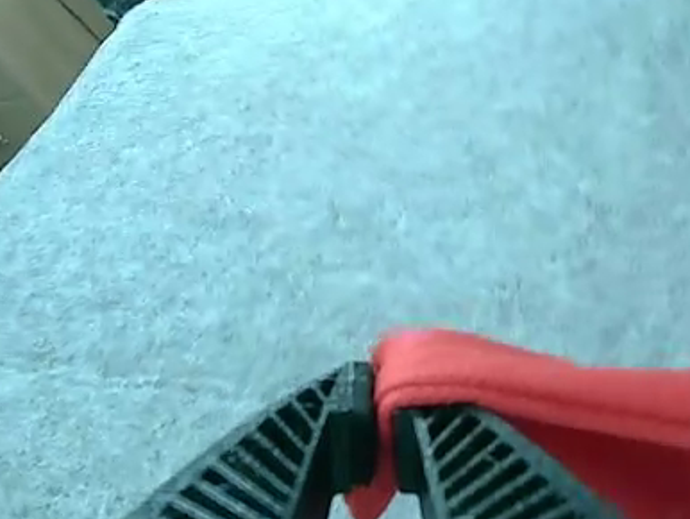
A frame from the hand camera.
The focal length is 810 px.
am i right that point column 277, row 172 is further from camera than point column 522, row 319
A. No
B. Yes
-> B
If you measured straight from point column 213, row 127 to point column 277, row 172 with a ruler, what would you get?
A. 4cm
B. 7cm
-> B
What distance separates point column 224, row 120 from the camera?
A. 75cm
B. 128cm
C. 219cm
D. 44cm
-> D
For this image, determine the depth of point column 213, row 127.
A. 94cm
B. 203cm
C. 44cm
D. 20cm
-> C
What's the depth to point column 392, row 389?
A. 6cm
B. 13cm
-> B
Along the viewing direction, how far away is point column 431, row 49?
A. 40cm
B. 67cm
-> A
